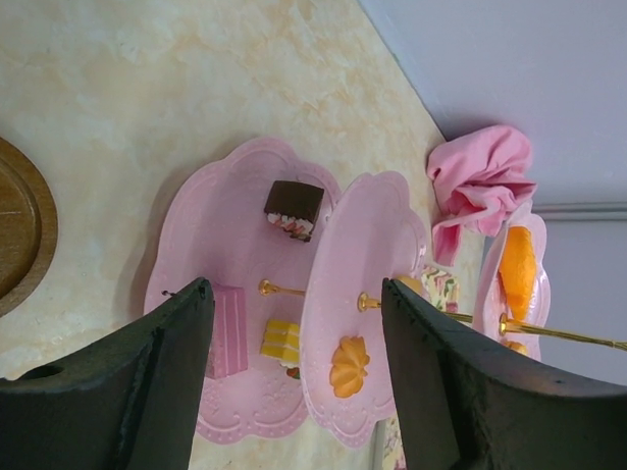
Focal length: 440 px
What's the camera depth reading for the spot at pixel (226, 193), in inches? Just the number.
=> 14.3
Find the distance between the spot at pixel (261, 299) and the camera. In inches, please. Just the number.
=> 15.6
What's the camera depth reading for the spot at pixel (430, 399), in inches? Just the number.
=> 3.8
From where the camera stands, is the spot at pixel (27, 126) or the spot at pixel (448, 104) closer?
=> spot at pixel (27, 126)
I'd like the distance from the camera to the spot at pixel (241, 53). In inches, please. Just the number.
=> 14.9
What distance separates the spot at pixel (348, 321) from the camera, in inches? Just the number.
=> 12.8
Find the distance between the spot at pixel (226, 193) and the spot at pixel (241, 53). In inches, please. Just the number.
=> 4.9
